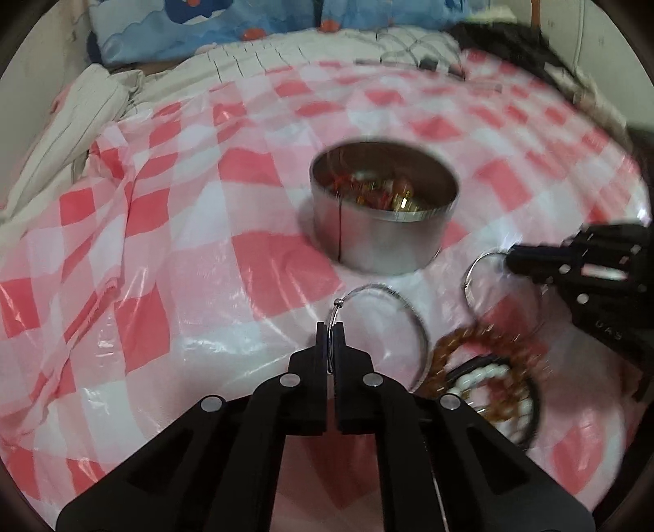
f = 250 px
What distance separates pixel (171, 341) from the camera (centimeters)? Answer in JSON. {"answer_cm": 12}
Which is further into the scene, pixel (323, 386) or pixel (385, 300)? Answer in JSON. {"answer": "pixel (385, 300)"}
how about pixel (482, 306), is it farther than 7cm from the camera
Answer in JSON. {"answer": true}
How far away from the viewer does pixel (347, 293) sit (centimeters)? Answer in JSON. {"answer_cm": 15}
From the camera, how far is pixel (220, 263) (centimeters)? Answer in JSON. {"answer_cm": 14}
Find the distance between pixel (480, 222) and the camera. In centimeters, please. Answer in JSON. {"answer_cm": 17}
